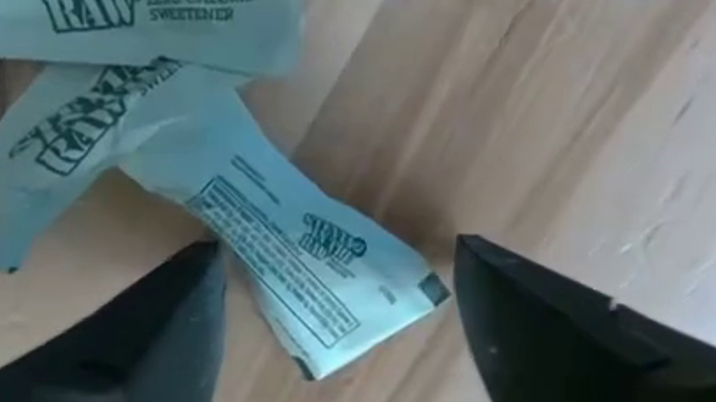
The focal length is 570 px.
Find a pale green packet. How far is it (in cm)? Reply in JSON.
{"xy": [344, 285], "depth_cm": 10.2}
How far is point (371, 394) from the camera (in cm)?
11.7
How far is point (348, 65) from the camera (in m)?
0.105
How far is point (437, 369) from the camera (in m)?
0.118
